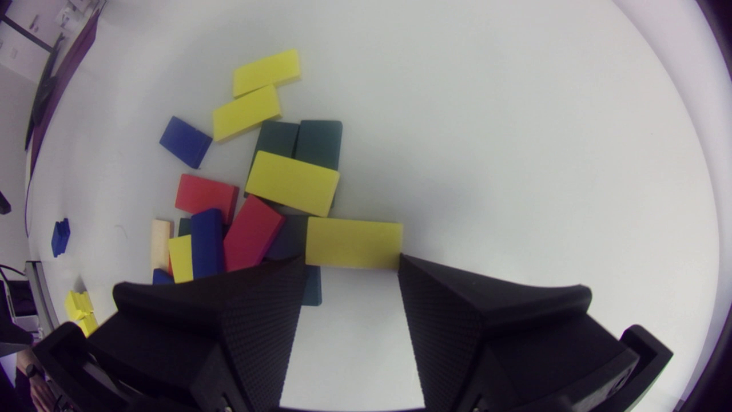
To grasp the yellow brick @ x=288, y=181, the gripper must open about 21 millimeters.
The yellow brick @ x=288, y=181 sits 116 millimeters from the camera.
